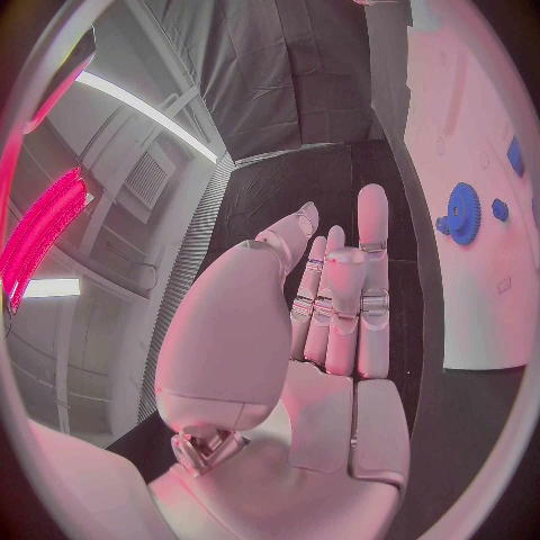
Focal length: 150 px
Q: Depth of pixel column 152, row 241 from the viewer in cm? Round it. Number only.
A: 146
Q: pixel column 318, row 188 further from lens than pixel column 140, row 204
True or false?
A: False.
Q: Give an estimate of the distance between pixel column 318, row 188 and pixel column 262, row 153. In cm, please. Round it. Number only.
A: 65
Q: In this picture, how far from the camera is pixel column 348, row 230 in cm? Round it. Number only.
A: 71
Q: how far is pixel column 140, row 204 from pixel column 348, row 230 in real life
In cm, please. Round it. Number only.
A: 205
Q: What's the z-distance of pixel column 262, row 153 from the camera in cm? Round it. Number only.
A: 120
Q: What's the range from the camera to pixel column 311, row 137 in cm? Round it. Number only.
A: 102
Q: I'd like to know the distance between pixel column 311, row 137 and pixel column 152, row 241. In cm, please. Round it. Number only.
A: 186
